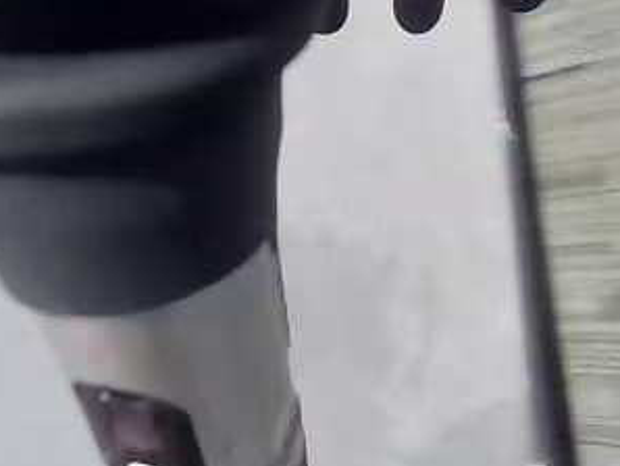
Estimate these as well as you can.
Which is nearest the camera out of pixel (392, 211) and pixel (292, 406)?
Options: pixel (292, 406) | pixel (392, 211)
pixel (292, 406)
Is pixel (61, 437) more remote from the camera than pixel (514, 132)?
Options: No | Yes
No
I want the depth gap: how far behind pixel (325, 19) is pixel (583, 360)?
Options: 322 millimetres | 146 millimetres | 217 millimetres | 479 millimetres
479 millimetres
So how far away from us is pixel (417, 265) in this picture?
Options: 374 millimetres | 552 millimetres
552 millimetres
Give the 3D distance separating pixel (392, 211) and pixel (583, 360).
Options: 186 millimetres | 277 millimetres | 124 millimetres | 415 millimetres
277 millimetres
